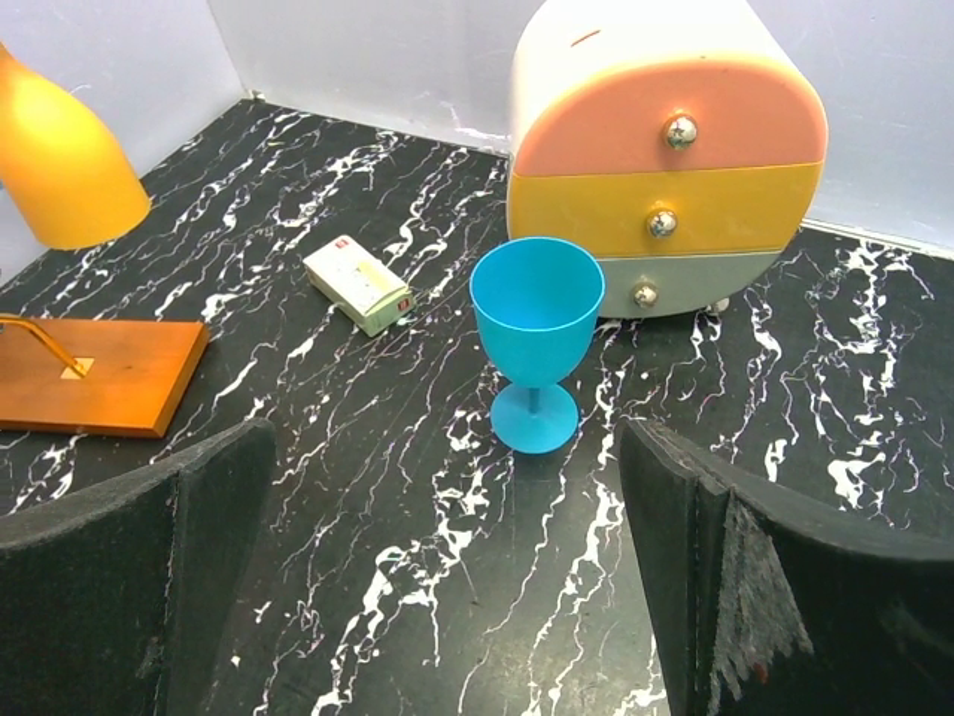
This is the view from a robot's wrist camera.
**The small white box at (359,284) right or left of gripper?**
Left

**What camera-frame translation would place the blue goblet at (538,290) exactly where the small white box at (359,284) is (left/right, up/down, forward/back)? [metres]**
Left: 0.157 meters / up: 0.024 meters / forward: 0.147 meters

